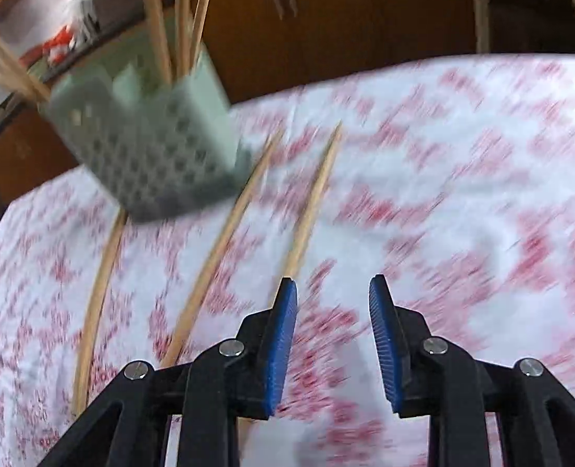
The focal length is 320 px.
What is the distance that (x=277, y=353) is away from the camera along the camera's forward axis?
0.281ft

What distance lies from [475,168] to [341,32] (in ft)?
4.023

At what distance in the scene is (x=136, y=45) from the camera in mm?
200

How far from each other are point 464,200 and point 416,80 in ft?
0.545

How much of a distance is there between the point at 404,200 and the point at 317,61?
4.180 feet

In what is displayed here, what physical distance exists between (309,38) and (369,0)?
0.303 meters

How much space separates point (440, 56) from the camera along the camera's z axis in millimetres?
1171

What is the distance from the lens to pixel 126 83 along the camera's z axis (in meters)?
0.204

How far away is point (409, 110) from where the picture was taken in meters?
0.256

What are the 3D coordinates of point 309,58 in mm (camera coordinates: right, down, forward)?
(75, -752, 1237)

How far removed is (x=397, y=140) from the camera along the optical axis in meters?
0.236

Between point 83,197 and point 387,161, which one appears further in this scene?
point 83,197

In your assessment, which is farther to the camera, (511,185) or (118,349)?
(118,349)

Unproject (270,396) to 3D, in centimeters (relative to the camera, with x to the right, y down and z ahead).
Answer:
(-0.5, 4.0, 7.2)

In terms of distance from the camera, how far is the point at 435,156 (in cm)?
21.3

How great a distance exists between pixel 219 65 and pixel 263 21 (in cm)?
28.9

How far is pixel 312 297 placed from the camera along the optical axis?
0.181 meters

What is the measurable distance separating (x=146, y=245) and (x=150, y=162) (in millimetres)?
74

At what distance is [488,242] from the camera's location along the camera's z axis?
0.524ft

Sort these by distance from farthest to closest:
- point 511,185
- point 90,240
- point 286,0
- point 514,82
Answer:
point 286,0 > point 90,240 > point 514,82 > point 511,185

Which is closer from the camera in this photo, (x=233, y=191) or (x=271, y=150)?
(x=233, y=191)

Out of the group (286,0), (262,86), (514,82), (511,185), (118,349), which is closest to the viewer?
(511,185)

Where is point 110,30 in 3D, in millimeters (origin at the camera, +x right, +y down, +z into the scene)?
(-880, -905, 1121)
